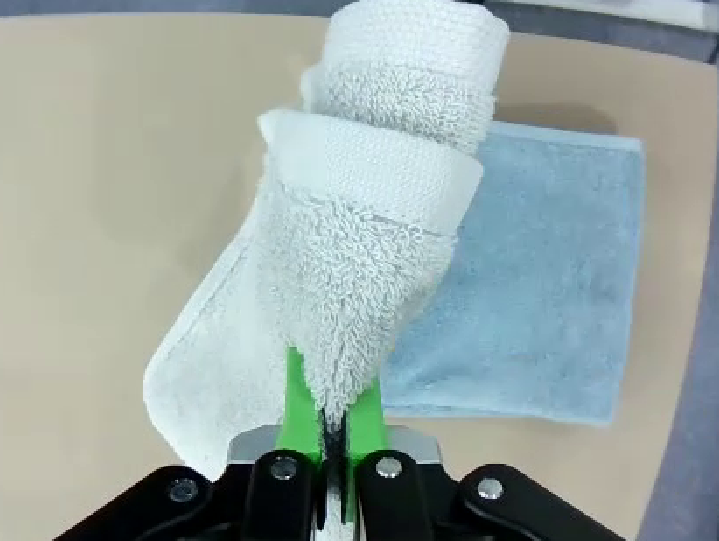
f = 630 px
the point at [195, 238] depth value = 379 mm
the point at [511, 167] depth value = 340 mm
the point at [513, 95] depth value = 355 mm
the point at [118, 67] depth value = 360 mm
the point at [231, 93] depth value = 361 mm
the point at [550, 207] depth value = 340 mm
the point at [513, 95] / the point at [550, 207] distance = 70 mm
